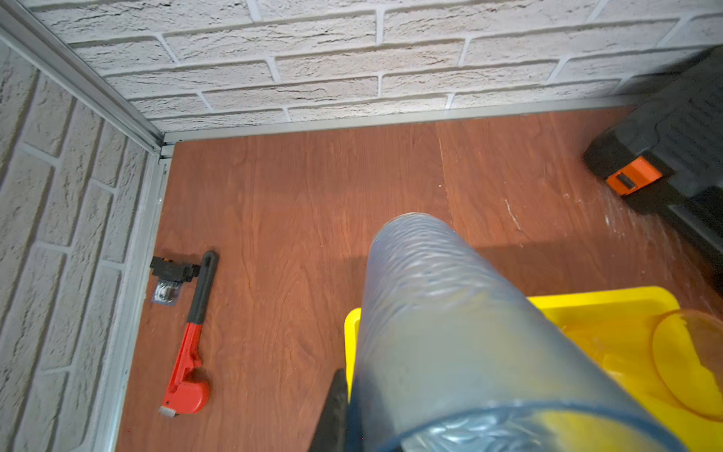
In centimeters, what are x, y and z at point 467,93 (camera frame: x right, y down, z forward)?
(20.8, -24.4, 46.9)

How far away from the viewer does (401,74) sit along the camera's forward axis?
0.43 metres

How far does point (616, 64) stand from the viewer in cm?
42.0

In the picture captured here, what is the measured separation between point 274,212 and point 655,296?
1.716 ft

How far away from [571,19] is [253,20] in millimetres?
449

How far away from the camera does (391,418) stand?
6.3 centimetres

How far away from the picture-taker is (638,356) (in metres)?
0.32

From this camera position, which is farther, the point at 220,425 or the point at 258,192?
the point at 258,192

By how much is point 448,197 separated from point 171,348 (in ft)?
1.66

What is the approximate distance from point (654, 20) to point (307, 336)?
663mm

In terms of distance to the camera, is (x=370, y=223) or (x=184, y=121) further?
(x=184, y=121)

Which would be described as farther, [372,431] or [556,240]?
[556,240]

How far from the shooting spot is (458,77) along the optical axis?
1.448 ft

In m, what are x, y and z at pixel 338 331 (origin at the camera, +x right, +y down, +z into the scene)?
(-0.026, 0.139, 0.391)

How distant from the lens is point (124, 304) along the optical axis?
1.474ft

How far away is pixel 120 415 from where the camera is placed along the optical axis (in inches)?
15.59

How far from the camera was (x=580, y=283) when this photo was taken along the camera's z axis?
1.270 feet
